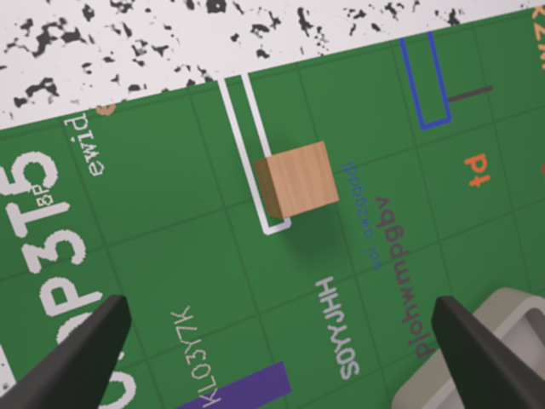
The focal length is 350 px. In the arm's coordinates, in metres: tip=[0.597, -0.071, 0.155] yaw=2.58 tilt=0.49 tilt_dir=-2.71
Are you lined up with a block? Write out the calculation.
Block: at (296, 181)
Spot straight below the gripper: (232, 253)
Offset right in the picture: about 0.024 m
Offset up in the picture: about 0.035 m
Picture right, in the arm's axes = (cos(yaw), sin(yaw)) = (cos(2.58), sin(2.58)) = (-0.846, 0.533)
Picture up, in the arm's axes = (-sin(yaw), cos(yaw)) = (-0.533, -0.846)
Move = offset right * picture right + offset up * picture up = 0.024 * (-0.846, 0.533) + 0.035 * (-0.533, -0.846) = (-0.039, -0.017) m
Target = tip + move = (0.597, -0.071) + (-0.039, -0.017) = (0.558, -0.088) m
Distance to move = sqrt((-0.039)^2 + (-0.017)^2) = 0.043 m
Lined up (within 0.02 m)? 0.043 >= 0.02, so no
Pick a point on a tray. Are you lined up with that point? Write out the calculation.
Tray: at (499, 322)
Spot straight below the gripper: (232, 253)
Offset right in the picture: about 0.148 m
Offset up in the picture: about -0.044 m
Picture right, in the arm's axes = (cos(yaw), sin(yaw)) = (cos(2.58), sin(2.58)) = (-0.846, 0.533)
Picture up, in the arm's axes = (-sin(yaw), cos(yaw)) = (-0.533, -0.846)
Move = offset right * picture right + offset up * picture up = 0.148 * (-0.846, 0.533) + (-0.044) * (-0.533, -0.846) = (-0.102, 0.116) m
Target = tip + move = (0.597, -0.071) + (-0.102, 0.116) = (0.495, 0.045) m
Distance to move = sqrt((-0.102)^2 + 0.116^2) = 0.154 m
Lined up (within 0.02 m)? 0.154 >= 0.02, so no
